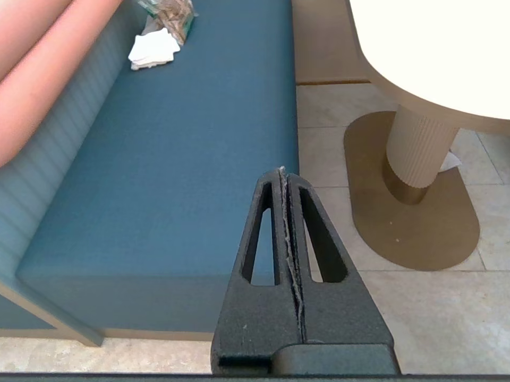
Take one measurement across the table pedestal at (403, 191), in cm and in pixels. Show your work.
Actual size: about 38.7 cm
Edge pixels: (351, 203), (461, 178)
Size in the image = sqrt((461 - 351)^2 + (203 - 178)^2) = 113 px
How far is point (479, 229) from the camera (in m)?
1.021
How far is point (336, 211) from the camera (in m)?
1.112
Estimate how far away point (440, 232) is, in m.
1.025
